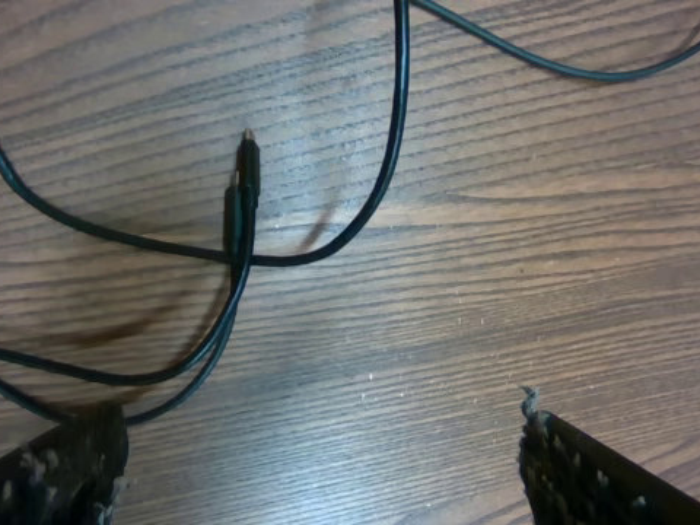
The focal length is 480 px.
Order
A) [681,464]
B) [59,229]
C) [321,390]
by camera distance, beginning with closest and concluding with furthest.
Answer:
[59,229]
[321,390]
[681,464]

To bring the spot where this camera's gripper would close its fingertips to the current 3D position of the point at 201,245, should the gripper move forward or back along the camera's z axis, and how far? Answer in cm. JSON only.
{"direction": "forward", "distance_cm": 11.7}

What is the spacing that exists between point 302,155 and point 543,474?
168mm

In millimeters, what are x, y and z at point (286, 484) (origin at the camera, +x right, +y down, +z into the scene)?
(-32, 110, 233)

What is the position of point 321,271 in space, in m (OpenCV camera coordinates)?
(-0.014, 0.005, 0.226)

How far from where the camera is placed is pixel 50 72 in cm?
19.0

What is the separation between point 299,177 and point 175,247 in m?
0.064

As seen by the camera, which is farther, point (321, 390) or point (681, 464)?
point (681, 464)

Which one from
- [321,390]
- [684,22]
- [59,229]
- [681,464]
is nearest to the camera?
[59,229]

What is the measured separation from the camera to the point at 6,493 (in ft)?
0.196

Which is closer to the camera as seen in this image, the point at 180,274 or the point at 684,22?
the point at 180,274

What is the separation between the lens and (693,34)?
0.854 feet

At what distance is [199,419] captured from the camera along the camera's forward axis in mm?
219

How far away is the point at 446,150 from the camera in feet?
0.769

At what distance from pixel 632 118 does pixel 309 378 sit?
217mm

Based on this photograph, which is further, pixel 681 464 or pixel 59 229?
pixel 681 464

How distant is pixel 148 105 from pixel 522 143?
0.180 meters

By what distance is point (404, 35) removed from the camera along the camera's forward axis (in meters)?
0.217

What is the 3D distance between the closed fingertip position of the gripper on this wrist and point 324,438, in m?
0.150

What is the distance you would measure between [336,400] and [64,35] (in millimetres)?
202

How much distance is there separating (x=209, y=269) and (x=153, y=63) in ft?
0.301

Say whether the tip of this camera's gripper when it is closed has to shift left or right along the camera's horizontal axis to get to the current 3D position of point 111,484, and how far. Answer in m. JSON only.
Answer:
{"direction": "left", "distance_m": 0.041}

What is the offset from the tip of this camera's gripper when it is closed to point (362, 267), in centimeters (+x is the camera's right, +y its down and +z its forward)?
(1.1, -3.1, 13.5)

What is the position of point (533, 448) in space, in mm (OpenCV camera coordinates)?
(35, 36, 93)

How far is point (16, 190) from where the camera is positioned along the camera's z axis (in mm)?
190

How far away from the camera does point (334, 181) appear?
0.732 ft

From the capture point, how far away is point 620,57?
0.252 metres
